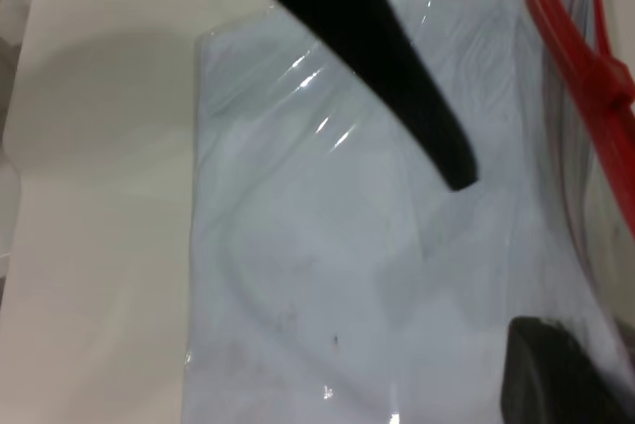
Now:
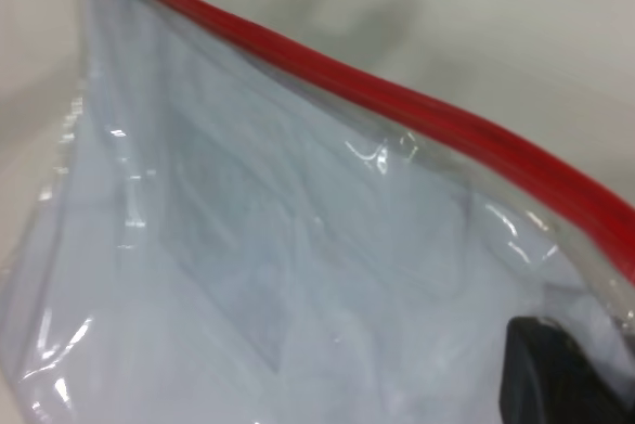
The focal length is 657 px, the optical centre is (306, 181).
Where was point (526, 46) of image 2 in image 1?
out of view
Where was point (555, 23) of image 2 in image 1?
out of view
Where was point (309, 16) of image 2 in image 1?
out of view
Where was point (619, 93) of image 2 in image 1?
out of view
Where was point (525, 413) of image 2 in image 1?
on the gripper
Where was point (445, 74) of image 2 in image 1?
out of view
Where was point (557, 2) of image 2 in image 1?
out of view
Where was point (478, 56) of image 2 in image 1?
out of view
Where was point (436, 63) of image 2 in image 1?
out of view
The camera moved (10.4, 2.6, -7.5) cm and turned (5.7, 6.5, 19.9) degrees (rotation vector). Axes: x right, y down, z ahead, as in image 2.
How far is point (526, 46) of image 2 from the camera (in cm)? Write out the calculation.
In image 1: out of view, so can't triangulate
Depth by eye: about 26.3 cm
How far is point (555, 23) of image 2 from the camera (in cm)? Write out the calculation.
In image 1: out of view, so can't triangulate
Depth by eye: about 26.2 cm
